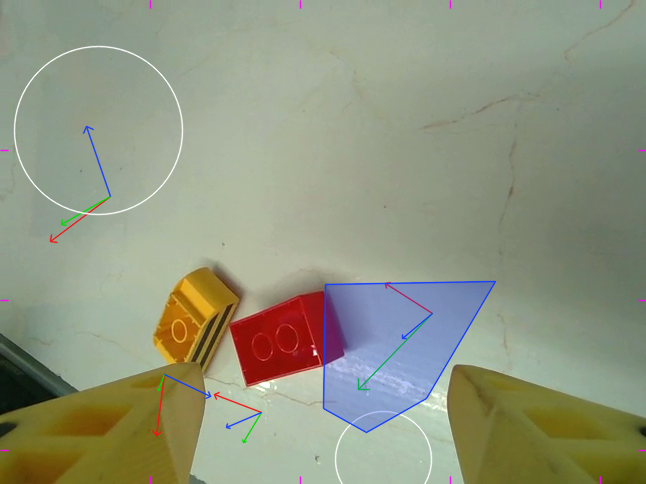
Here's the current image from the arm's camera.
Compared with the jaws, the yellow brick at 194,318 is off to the left.
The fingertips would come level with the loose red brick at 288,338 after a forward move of 72 mm.
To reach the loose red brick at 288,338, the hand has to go left.
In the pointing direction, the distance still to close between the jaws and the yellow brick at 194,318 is 101 mm.
